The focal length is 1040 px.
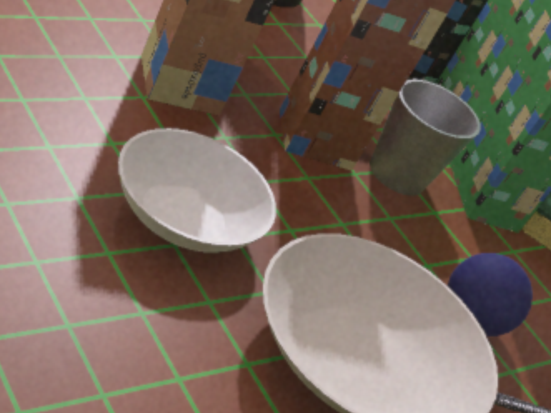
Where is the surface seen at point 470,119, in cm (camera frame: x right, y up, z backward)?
(17.7, 8.0, -95.5)

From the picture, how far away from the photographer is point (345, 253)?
80.9 centimetres

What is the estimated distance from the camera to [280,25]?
3.632ft

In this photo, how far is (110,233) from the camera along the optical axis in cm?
75.9

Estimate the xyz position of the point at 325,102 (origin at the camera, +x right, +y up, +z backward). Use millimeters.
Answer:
(43, 90, -901)

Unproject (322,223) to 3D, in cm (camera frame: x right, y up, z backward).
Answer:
(3.9, -1.5, -87.7)

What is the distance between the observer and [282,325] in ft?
2.437

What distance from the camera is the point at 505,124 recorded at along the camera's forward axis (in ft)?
3.136

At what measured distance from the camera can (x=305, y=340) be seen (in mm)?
756

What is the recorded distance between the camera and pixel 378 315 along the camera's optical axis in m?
0.809

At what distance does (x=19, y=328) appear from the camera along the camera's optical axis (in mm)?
659

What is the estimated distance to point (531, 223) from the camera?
39.00 inches

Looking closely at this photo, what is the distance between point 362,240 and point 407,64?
16.8 centimetres
